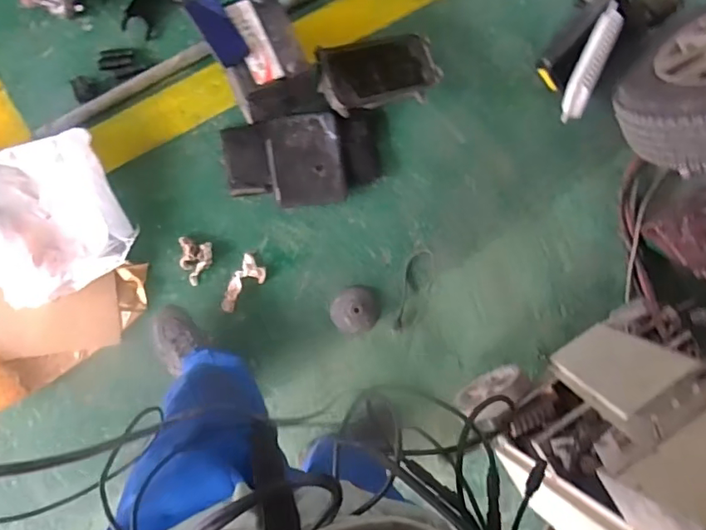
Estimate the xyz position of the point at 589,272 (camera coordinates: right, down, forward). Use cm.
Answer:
(62.0, 1.9, 137.4)

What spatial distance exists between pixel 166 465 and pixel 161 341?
0.688m

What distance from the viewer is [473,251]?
4.391 ft

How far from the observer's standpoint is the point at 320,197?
4.267 ft

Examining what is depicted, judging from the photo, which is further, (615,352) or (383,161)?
(383,161)

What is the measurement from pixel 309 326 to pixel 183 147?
532mm

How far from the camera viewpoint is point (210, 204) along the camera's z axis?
128.5cm

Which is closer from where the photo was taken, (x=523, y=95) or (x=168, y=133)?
(x=168, y=133)

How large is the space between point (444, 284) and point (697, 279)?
24.28 inches

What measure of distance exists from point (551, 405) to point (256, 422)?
2.645 ft

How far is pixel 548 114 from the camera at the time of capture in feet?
4.580

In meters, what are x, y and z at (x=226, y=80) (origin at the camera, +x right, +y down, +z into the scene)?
(-0.313, -0.454, 1.293)

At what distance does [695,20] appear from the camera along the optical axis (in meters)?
1.309

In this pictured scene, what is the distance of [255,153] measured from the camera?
4.296 ft

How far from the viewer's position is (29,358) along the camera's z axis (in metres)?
1.193

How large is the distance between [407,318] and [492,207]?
14.49 inches

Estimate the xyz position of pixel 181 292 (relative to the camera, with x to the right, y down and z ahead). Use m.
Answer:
(-0.412, 0.067, 1.258)

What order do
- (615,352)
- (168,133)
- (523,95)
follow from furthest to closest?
(523,95)
(168,133)
(615,352)

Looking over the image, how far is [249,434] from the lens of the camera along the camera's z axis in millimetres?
574

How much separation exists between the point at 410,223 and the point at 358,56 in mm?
428

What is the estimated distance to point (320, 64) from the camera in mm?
1235

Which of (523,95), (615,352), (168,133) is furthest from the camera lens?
(523,95)

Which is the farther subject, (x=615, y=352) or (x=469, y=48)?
(x=469, y=48)
